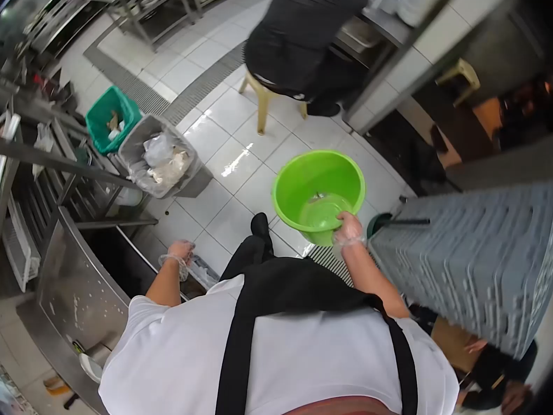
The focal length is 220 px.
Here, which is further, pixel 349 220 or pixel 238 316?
pixel 349 220

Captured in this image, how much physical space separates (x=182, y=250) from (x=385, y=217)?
4.422 ft

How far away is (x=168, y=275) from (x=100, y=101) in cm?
120.2

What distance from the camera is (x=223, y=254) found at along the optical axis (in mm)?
1363

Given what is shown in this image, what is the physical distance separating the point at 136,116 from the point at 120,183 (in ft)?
1.241

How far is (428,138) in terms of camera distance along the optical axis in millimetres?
1422

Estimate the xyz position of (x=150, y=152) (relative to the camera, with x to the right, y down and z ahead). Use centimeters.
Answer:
(-65.5, -29.2, 95.9)

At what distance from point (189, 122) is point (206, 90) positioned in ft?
1.004

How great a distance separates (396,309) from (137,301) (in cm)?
48.9

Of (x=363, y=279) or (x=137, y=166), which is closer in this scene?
(x=363, y=279)

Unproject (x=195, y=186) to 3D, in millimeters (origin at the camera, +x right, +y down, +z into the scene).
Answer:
(-542, -140, 1380)

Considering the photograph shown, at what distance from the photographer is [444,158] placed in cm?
140.1

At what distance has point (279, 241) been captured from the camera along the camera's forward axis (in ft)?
4.288

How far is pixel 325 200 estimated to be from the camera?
2.968ft

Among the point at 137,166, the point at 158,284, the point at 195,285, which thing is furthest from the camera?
the point at 195,285

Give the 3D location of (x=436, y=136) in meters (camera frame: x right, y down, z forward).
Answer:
(1.496, -0.652, 1.510)

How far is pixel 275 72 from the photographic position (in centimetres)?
86.9

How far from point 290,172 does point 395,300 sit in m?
0.542

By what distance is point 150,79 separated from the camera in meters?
1.375

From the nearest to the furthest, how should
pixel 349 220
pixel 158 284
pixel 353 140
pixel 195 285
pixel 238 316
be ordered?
pixel 238 316 < pixel 158 284 < pixel 349 220 < pixel 195 285 < pixel 353 140

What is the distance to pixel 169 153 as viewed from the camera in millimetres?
1008

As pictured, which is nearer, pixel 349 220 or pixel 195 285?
pixel 349 220

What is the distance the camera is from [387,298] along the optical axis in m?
0.395
